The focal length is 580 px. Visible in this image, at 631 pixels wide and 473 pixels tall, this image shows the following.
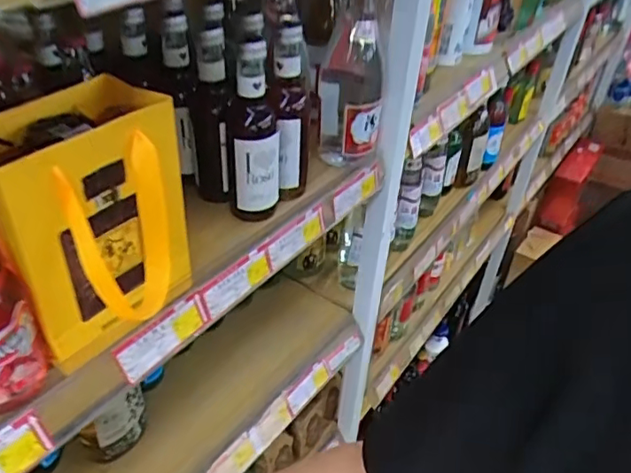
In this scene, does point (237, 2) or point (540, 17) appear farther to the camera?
point (540, 17)

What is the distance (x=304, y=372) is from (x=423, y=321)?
1.826 feet

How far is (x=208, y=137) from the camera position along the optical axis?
59.4 cm

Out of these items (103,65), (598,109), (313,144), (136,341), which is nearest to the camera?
(136,341)

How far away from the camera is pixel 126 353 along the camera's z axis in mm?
467

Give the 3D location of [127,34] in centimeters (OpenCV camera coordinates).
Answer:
(-20.4, -21.9, 61.2)

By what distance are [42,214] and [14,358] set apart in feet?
0.33

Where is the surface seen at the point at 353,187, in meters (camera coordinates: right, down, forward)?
(0.044, -0.058, 0.684)

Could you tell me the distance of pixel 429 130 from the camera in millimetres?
817

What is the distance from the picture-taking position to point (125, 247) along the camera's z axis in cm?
43.6

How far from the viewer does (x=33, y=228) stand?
38.1 cm

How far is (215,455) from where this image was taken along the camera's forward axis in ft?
2.40

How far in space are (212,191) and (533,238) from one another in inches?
67.59

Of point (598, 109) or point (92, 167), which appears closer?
point (92, 167)

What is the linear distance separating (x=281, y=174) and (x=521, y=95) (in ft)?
4.00

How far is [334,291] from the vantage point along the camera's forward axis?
96.7 centimetres

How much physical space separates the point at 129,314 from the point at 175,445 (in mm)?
385

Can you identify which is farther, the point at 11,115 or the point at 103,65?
the point at 103,65

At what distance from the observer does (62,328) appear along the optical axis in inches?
16.49

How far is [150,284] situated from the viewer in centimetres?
45.1

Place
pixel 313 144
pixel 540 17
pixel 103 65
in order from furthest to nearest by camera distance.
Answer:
pixel 540 17
pixel 313 144
pixel 103 65

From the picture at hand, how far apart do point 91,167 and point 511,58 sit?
0.94 m

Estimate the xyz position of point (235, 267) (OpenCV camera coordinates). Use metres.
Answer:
(-0.077, 0.029, 0.548)
